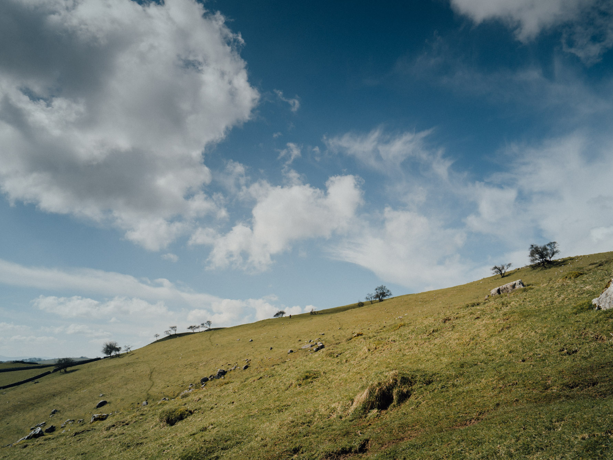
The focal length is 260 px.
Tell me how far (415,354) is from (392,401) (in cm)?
956

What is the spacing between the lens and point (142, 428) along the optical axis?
1363 inches

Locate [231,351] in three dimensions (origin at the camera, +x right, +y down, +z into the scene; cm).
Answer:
(-2012, 3352, 7125)

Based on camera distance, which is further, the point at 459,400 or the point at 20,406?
the point at 20,406

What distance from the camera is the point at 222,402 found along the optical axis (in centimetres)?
3606

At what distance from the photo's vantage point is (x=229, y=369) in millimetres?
55493

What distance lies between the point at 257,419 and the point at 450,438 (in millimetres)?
19739

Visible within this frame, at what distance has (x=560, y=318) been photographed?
24245mm

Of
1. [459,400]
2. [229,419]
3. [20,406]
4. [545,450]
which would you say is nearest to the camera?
[545,450]

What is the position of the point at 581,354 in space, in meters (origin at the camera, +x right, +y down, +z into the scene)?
(20.86, 9.54, 18.28)

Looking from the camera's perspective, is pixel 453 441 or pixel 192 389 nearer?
pixel 453 441

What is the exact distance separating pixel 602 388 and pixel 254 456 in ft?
77.5

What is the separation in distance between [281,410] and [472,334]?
22921 millimetres

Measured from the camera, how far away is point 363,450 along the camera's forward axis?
55.2 feet

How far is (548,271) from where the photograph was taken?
66247 millimetres

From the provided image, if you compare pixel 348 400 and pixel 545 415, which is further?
pixel 348 400

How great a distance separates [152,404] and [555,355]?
193 ft

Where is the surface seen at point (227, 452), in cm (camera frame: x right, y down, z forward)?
(-661, 1918, 2230)

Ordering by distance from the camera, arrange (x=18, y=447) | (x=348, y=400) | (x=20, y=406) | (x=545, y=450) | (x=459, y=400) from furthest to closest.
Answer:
(x=20, y=406), (x=18, y=447), (x=348, y=400), (x=459, y=400), (x=545, y=450)

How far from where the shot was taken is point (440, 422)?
54.6ft

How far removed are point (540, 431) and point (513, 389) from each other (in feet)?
18.6

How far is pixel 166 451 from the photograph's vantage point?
83.7 feet

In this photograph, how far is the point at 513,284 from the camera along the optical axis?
4502 cm
